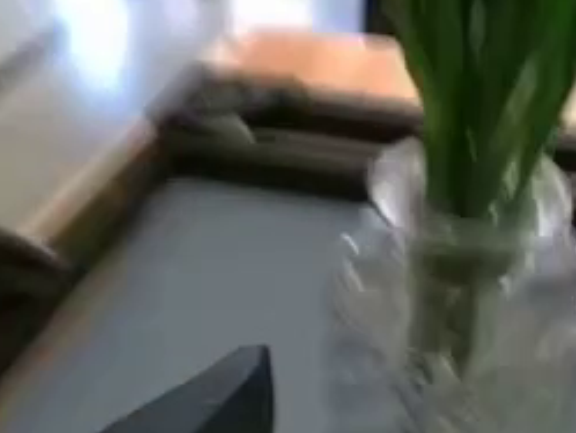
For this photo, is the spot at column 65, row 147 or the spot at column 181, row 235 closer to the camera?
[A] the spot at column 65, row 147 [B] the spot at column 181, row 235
[B]
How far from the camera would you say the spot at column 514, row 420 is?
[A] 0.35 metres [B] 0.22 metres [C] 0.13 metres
[C]
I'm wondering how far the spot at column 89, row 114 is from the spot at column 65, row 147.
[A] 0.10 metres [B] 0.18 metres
[B]
